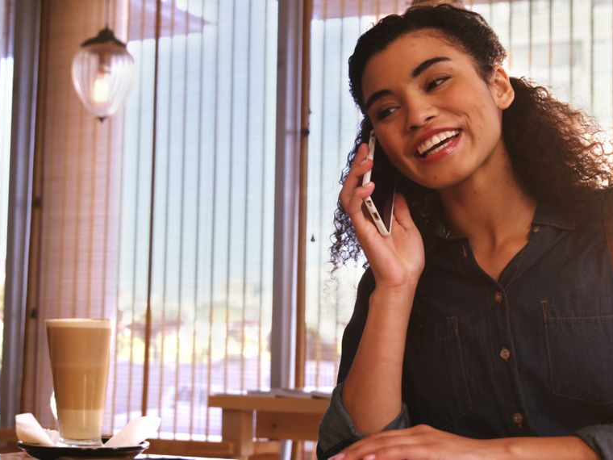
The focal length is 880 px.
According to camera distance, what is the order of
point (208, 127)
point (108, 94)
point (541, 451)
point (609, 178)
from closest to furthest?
point (541, 451)
point (609, 178)
point (108, 94)
point (208, 127)

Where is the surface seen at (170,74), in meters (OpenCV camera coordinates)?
(-0.81, -0.92, 5.26)

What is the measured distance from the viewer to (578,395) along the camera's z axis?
1.34m

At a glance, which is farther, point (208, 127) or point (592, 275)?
point (208, 127)

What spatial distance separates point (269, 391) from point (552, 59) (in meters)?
2.12

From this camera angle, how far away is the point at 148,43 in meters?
5.37

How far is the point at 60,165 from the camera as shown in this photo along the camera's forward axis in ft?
18.4

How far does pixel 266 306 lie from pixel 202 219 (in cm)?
65

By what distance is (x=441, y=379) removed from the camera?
145cm

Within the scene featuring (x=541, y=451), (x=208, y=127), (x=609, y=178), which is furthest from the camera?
(x=208, y=127)

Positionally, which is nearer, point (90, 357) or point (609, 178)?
point (90, 357)

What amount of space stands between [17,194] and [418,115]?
185 inches

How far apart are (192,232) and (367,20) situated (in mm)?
1556

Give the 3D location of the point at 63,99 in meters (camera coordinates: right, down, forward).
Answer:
(-1.56, -0.83, 5.65)

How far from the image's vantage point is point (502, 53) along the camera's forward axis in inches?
63.4

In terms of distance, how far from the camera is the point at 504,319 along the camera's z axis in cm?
141

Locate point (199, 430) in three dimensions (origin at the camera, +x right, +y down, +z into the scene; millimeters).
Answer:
(-603, 1131, 4975)

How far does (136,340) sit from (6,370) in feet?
3.34

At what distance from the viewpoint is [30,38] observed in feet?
18.8

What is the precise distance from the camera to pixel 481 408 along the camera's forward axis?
1.41 m

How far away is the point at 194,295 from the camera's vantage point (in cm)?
508

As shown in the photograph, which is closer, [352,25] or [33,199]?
[352,25]

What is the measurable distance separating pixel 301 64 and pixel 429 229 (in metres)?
3.46
